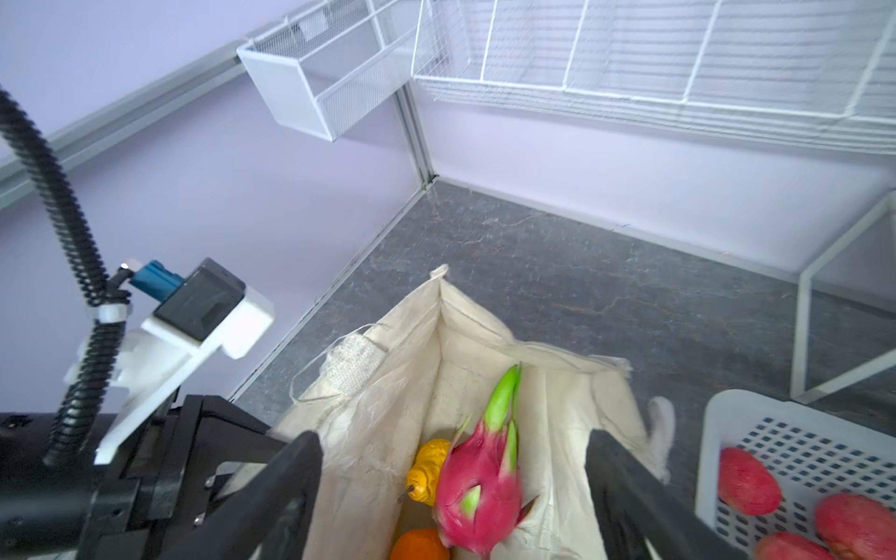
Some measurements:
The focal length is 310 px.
[INFO] sensor-to-pink dragon fruit distance: 30.3 centimeters.
[INFO] L/R offset from the jaws to the pink dragon fruit: Right by 2.7 centimeters.
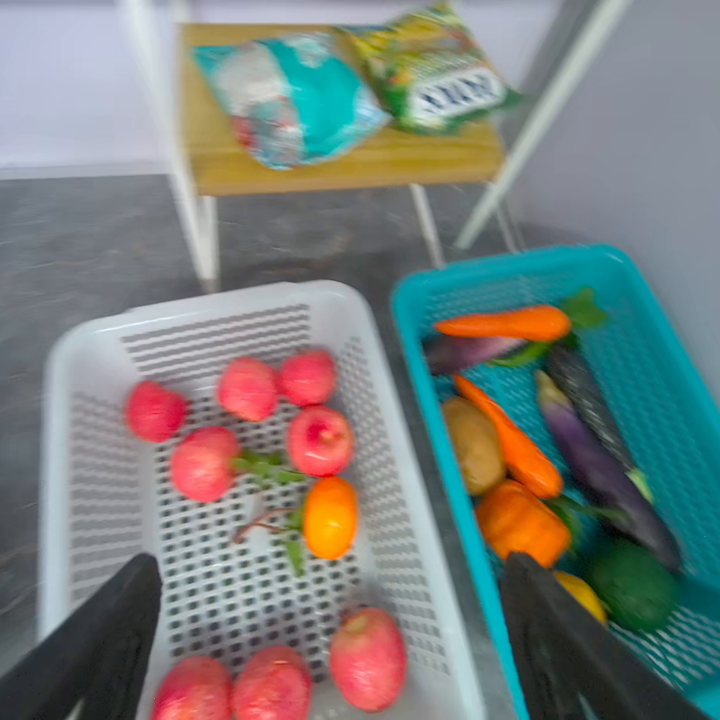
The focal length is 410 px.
[INFO] sensor-to-bumpy orange fruit distance: 33.6 centimeters.
[INFO] L/R offset from the jaws to the bumpy orange fruit: Right by 0.4 centimeters.
